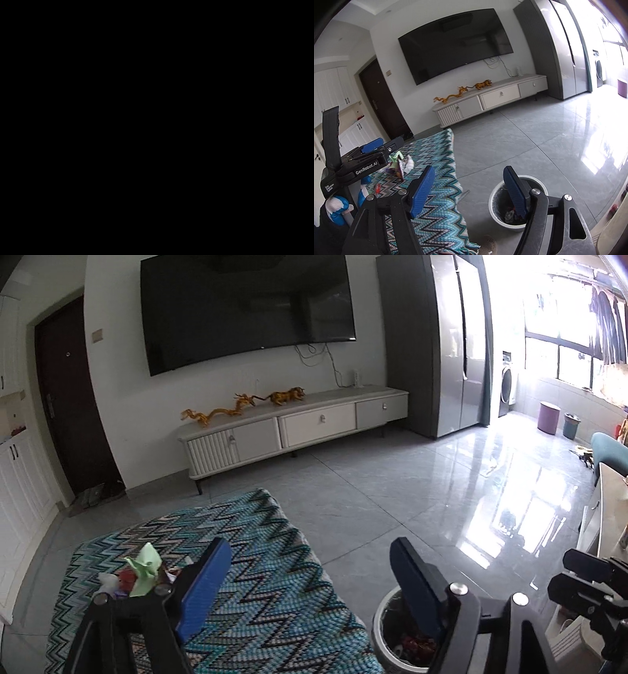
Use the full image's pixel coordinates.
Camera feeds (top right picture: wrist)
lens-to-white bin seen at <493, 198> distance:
0.5 meters.
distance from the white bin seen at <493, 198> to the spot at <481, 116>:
1.4 meters.
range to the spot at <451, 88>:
1.7 meters.
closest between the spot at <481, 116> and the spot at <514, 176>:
The spot at <514, 176>.
